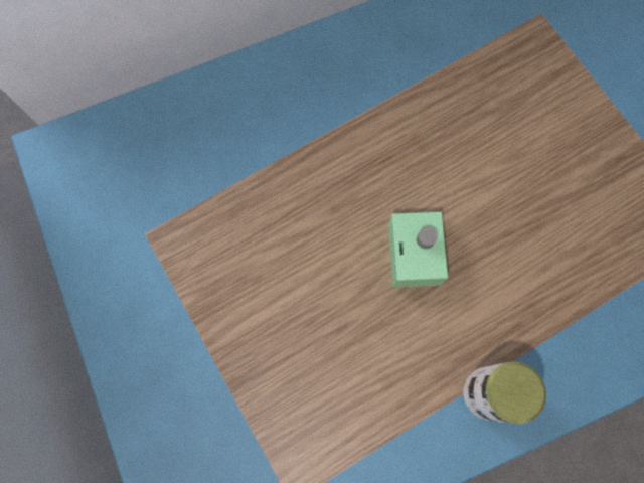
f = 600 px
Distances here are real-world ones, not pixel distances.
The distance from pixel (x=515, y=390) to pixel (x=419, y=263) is 196mm.
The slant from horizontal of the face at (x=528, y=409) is 0 degrees.
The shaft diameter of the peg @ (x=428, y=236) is 24mm.
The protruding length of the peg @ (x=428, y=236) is 20mm.
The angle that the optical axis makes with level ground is 75 degrees.
